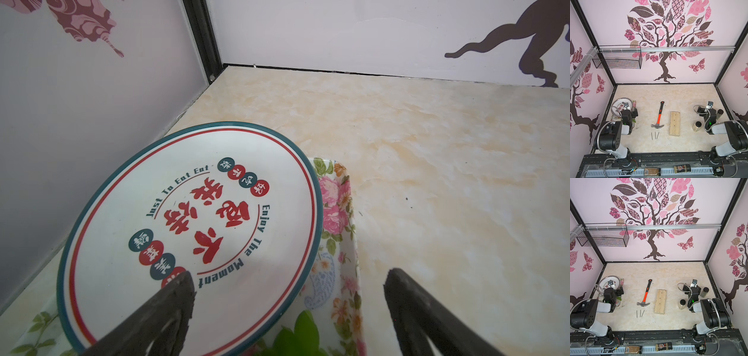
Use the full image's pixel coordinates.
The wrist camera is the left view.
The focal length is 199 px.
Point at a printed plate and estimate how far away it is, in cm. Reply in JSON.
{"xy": [271, 172], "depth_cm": 19.3}
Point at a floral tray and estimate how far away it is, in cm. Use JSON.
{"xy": [341, 197], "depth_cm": 18.9}
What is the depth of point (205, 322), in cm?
11.7
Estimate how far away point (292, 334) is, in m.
0.124
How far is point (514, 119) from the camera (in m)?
0.272
